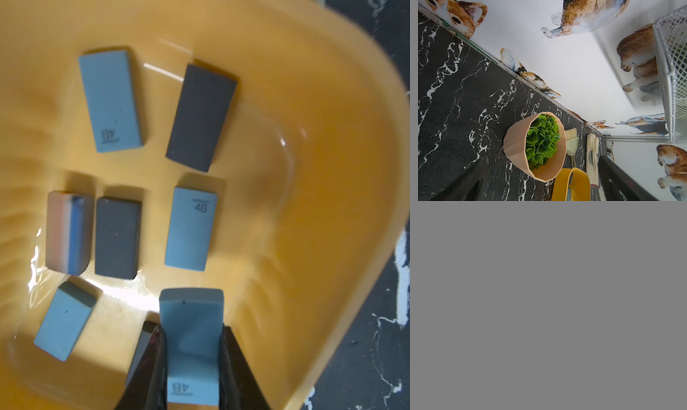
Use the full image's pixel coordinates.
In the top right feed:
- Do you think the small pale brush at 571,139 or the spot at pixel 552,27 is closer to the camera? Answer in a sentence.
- In this photo, of the small pale brush at 571,139 and the spot at pixel 552,27, the one closer to the camera is the spot at pixel 552,27.
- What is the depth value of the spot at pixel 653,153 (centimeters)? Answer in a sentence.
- The estimated depth of the spot at pixel 653,153 from the camera is 75.2cm.
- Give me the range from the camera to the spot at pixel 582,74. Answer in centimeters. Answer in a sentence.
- The z-distance from the camera to the spot at pixel 582,74 is 36.6cm.
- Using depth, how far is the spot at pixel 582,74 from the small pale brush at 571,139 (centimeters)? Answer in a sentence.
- A straight line from the spot at pixel 582,74 to the small pale brush at 571,139 would be 28.8cm long.
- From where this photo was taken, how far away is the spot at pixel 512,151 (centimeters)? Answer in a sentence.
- From where the picture was taken, the spot at pixel 512,151 is about 23.7cm away.
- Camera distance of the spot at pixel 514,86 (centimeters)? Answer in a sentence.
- The estimated depth of the spot at pixel 514,86 from the camera is 35.3cm.
